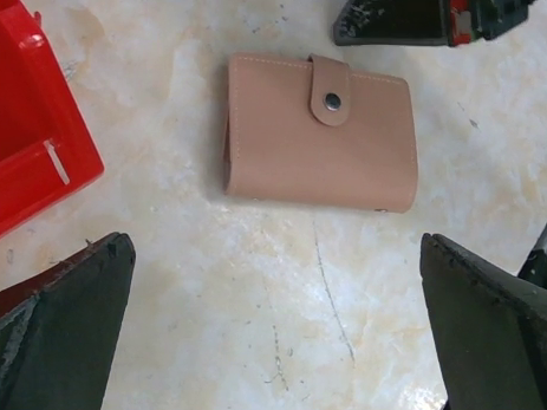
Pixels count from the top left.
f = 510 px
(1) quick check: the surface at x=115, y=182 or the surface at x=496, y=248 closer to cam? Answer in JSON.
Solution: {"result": "surface at x=115, y=182"}
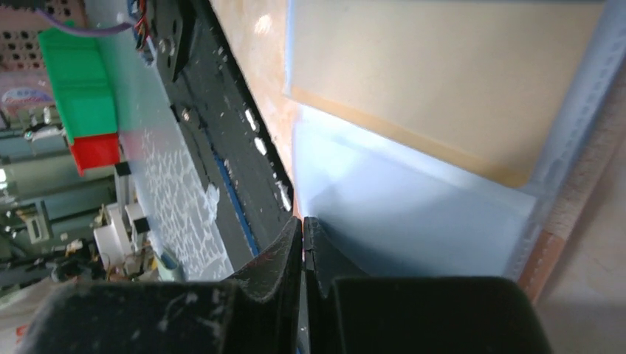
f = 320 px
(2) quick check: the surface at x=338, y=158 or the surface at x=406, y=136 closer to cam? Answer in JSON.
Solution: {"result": "surface at x=406, y=136"}
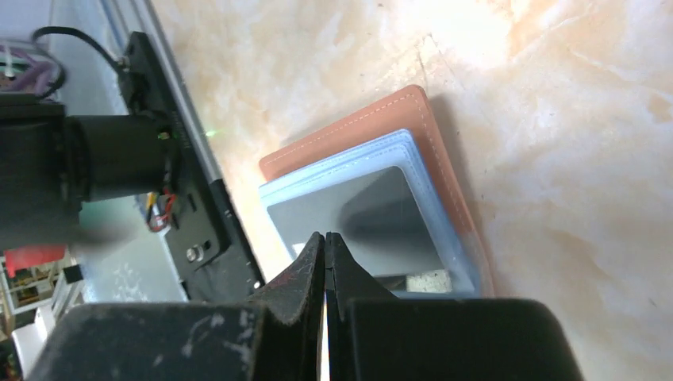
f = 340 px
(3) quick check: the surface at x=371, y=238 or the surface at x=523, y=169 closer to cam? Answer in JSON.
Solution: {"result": "surface at x=523, y=169"}
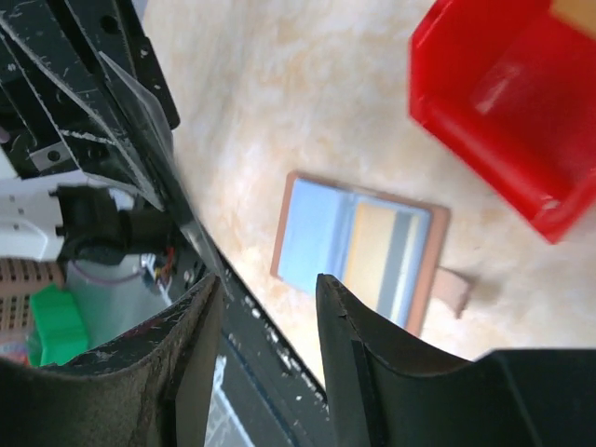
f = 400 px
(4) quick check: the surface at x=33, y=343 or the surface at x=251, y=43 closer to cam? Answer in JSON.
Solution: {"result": "surface at x=251, y=43"}
